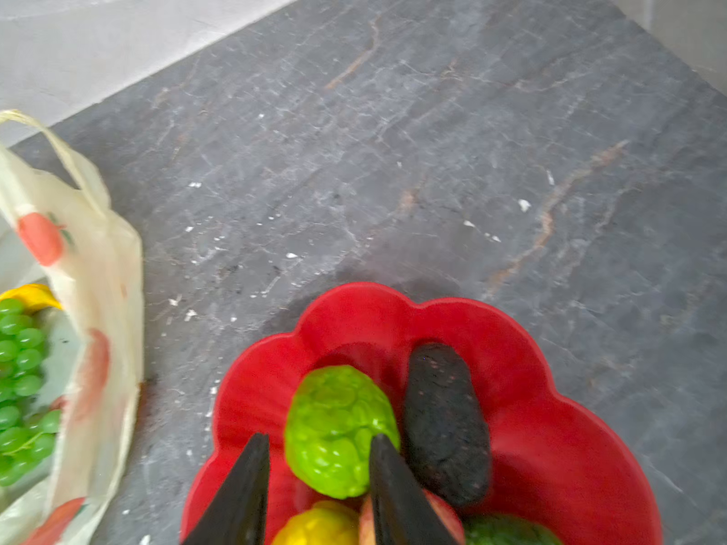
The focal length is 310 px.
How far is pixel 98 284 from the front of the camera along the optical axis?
0.213 metres

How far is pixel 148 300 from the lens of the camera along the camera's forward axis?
0.926ft

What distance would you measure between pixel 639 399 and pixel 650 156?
7.33 inches

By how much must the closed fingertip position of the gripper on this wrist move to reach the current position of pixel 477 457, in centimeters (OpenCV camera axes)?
(7.6, 4.5, 8.7)

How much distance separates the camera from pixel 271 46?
0.386 metres

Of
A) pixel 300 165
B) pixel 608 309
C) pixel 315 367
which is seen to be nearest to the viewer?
pixel 315 367

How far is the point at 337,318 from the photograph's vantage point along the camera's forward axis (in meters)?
0.228

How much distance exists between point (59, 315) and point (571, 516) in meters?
0.458

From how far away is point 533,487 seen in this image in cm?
20.5

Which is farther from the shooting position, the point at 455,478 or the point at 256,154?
the point at 256,154

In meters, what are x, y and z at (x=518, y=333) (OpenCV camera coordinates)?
(0.092, 0.035, 0.202)

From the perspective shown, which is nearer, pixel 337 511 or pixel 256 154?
pixel 337 511

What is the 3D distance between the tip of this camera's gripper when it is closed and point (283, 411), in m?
0.155

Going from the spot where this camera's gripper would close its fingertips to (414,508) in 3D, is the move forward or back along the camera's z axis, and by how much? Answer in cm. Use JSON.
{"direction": "back", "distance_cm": 2.8}

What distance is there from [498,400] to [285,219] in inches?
8.97

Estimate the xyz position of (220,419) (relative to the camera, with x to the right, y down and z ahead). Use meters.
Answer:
(-0.099, 0.094, 0.196)

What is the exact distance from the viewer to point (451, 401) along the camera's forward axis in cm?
18.9

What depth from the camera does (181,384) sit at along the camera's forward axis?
10.01 inches

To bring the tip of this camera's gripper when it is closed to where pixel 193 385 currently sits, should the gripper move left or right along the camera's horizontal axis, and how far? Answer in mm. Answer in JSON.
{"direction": "left", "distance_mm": 138}

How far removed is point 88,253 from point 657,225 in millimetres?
445

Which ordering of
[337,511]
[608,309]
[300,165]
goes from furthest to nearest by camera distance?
1. [300,165]
2. [608,309]
3. [337,511]

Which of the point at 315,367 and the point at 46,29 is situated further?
the point at 46,29

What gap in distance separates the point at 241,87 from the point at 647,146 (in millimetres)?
414

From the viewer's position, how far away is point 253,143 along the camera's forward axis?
0.336 meters

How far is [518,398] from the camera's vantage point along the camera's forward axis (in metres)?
0.207

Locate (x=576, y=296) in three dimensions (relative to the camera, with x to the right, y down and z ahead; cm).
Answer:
(15.8, 1.7, 25.8)

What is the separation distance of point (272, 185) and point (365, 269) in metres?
0.135
